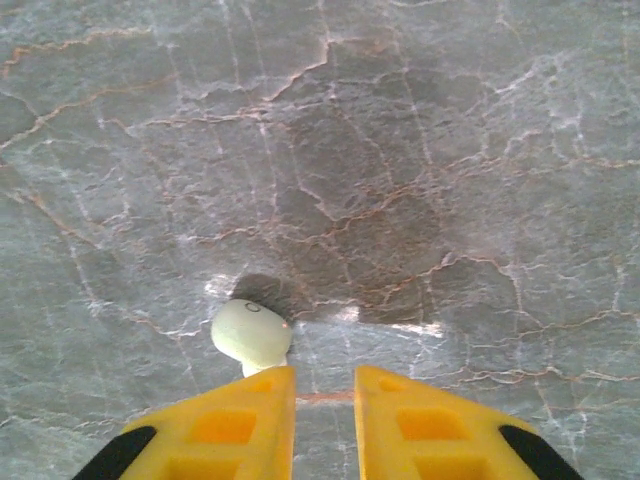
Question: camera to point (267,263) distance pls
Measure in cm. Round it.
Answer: 11

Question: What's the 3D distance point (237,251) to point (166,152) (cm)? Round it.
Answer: 3

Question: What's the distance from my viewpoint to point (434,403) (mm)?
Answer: 71

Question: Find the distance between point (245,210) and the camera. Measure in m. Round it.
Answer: 0.10

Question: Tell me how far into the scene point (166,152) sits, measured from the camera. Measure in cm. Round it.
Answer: 10

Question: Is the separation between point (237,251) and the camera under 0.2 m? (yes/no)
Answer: Yes.

